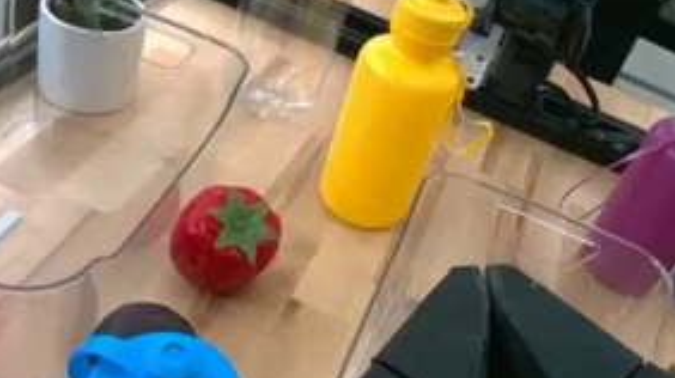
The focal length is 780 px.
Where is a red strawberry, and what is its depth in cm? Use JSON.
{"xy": [226, 238], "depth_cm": 46.5}
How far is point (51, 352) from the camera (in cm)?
38.2
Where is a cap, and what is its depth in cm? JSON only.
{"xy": [434, 15], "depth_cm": 50.2}
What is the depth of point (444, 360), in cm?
7.5
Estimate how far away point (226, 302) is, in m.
0.495
